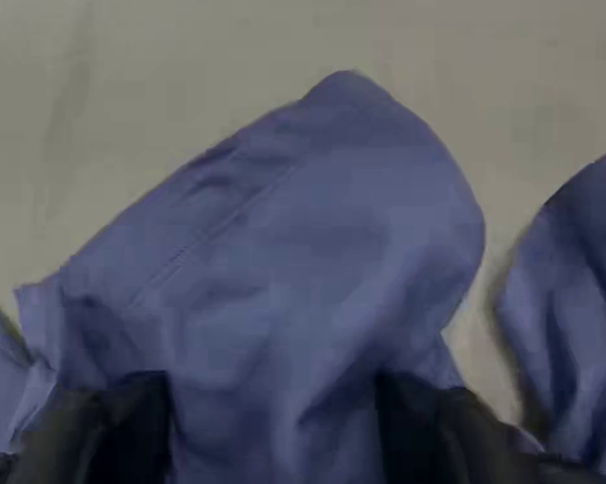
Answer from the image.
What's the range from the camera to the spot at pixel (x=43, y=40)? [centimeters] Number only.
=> 14.2
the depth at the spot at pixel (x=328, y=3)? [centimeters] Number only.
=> 14.4
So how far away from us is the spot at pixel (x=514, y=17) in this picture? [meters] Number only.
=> 0.145
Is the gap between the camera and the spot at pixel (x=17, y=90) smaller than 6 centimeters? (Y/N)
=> N
